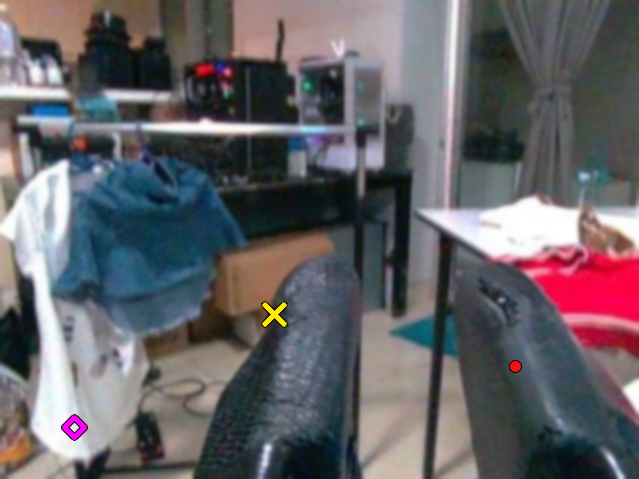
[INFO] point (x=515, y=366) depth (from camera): 6.7cm
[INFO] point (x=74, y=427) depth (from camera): 113.8cm
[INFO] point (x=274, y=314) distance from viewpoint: 7.7cm
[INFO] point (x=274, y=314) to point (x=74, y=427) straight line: 122.0cm
